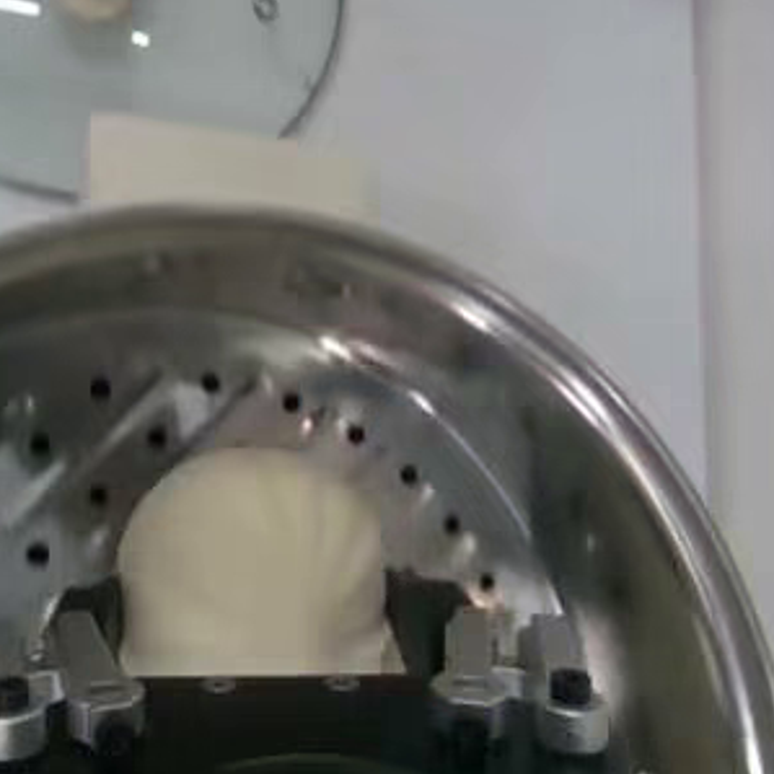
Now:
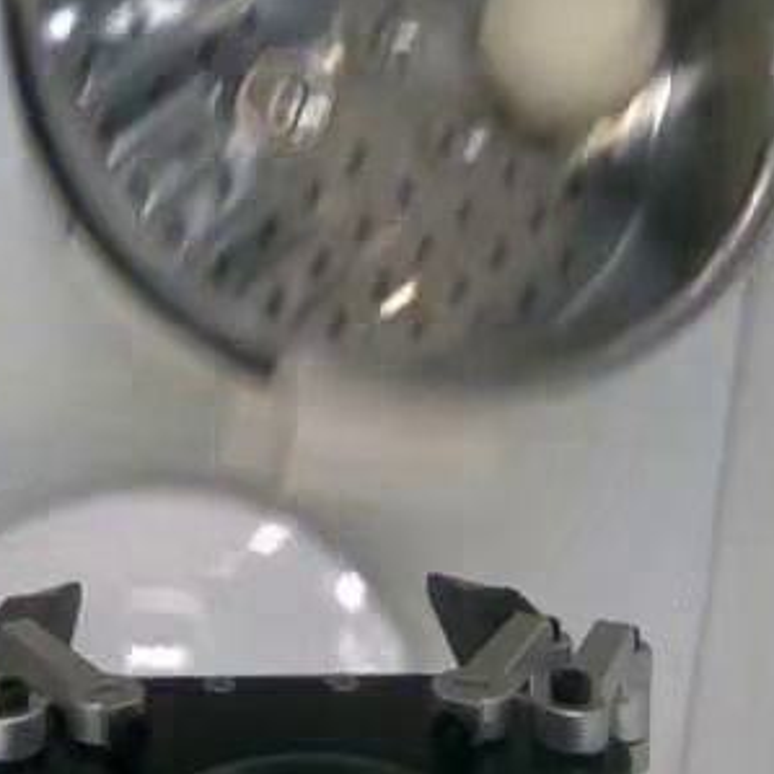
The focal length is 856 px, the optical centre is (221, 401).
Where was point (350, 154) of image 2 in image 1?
out of view
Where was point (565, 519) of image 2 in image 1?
out of view
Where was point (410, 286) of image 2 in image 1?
out of view
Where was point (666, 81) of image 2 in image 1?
out of view
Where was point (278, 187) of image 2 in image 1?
out of view
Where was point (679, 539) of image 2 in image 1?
out of view
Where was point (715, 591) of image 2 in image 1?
out of view
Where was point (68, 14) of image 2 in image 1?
out of view
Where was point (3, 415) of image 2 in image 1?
out of view
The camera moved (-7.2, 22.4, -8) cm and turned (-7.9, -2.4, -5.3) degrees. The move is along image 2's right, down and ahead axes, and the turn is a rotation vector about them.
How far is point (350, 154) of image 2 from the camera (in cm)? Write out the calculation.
Same point in image 1: out of view, so can't triangulate
Depth by eye ≈ 33.9 cm
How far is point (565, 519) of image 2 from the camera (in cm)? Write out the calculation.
Same point in image 1: out of view, so can't triangulate
Depth by eye ≈ 52.9 cm
